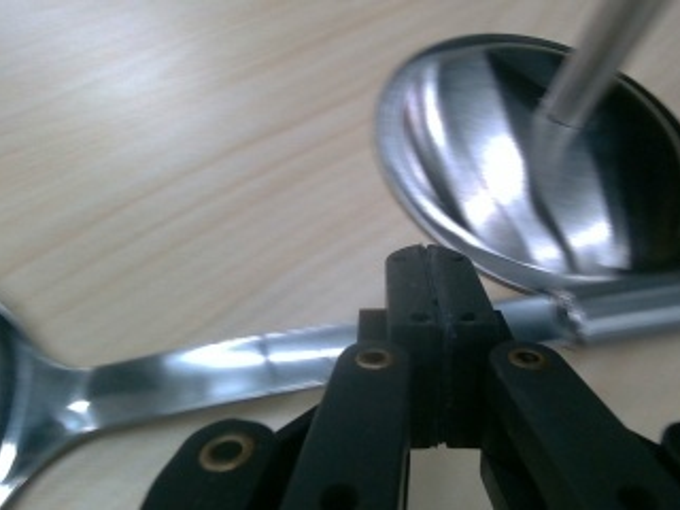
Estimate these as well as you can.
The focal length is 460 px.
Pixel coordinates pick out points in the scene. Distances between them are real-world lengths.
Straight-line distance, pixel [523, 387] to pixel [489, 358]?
Roughly 0.3 inches.

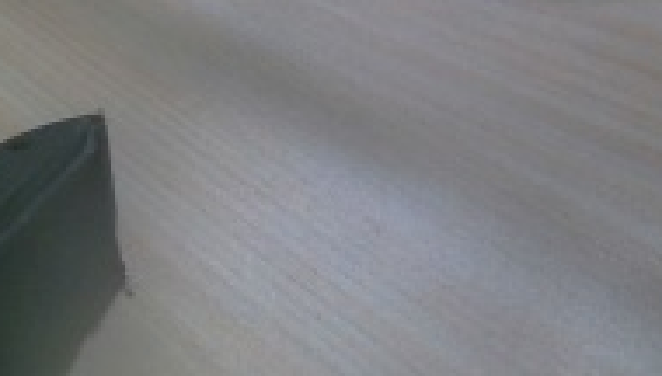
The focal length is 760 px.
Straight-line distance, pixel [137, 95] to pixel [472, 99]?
Roughly 2.9 inches.

